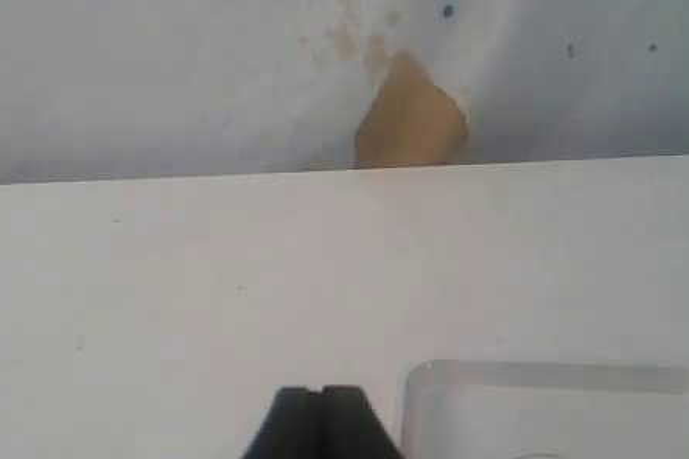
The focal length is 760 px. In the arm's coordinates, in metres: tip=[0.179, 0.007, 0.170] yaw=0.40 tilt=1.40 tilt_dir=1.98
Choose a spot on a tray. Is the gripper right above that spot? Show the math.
Tray: at (683, 423)
Where the gripper would land: below the image
Offset right in the image ≈ 0.175 m
Offset up in the image ≈ 0.198 m
Image right, in the arm's axes = (cos(yaw), sin(yaw)) = (cos(0.40), sin(0.40)) = (0.921, 0.389)
Image up, in the arm's axes = (-sin(yaw), cos(yaw)) = (-0.389, 0.921)
Move = offset right × image right + offset up × image up = 0.175 × (0.921, 0.389) + 0.198 × (-0.389, 0.921) = (0.084, 0.250) m
Goal = tip + move = (0.179, 0.007) + (0.084, 0.250) = (0.263, 0.257) m
Distance to move = √(0.084² + 0.250²) = 0.264 m
Lined up (within 0.02 m)? 0.264 ≥ 0.02, so no
